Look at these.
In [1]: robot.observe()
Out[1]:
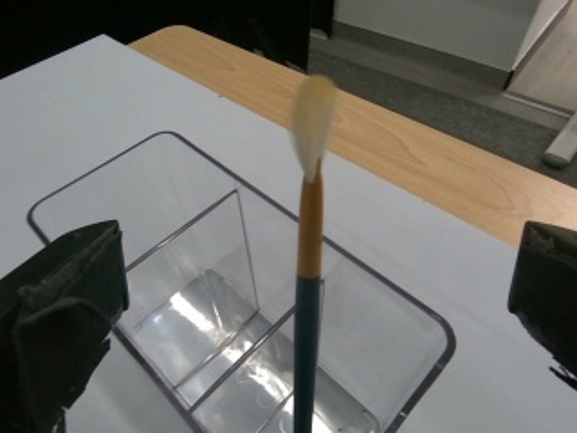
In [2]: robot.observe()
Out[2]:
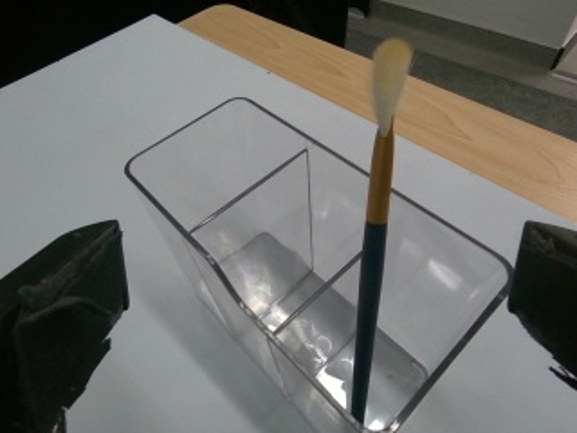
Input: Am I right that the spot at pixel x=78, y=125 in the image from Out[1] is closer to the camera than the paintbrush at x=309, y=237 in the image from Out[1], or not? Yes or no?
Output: no
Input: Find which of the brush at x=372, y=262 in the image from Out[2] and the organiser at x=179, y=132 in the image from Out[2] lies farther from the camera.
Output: the organiser
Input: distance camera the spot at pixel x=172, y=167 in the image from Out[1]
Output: 16.2 centimeters
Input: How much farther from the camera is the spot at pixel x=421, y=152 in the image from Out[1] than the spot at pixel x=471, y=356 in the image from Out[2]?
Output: 13.0 centimeters
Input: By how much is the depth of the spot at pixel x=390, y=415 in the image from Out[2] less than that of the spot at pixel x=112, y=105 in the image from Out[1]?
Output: 16.7 centimeters
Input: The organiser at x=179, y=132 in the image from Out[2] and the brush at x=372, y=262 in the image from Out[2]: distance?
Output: 9.3 centimeters
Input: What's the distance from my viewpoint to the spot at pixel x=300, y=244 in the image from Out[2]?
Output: 20.2 centimeters
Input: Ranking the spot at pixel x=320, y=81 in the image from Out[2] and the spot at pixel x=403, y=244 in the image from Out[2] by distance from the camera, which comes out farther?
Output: the spot at pixel x=320, y=81 in the image from Out[2]
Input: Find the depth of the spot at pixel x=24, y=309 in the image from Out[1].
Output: 5.6 centimeters
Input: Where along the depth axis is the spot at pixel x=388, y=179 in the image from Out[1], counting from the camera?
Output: 30.7 centimeters
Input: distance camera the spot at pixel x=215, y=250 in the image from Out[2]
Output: 15.1 centimeters
